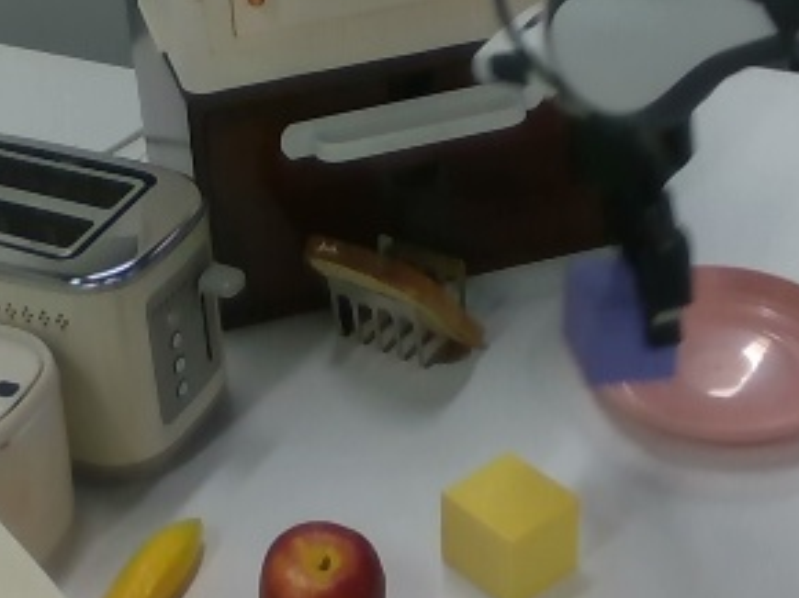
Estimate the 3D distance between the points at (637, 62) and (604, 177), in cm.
20.4
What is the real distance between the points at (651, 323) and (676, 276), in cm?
6.4
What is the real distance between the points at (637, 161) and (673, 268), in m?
0.070
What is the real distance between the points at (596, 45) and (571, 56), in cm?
1.8
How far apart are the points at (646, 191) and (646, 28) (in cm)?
22.1
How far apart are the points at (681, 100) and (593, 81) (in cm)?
4.4
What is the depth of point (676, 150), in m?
0.994
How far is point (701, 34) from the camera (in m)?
0.786
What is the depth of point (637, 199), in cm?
100.6
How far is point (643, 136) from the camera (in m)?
0.985
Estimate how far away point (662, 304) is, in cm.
102.2
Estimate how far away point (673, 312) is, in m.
1.048
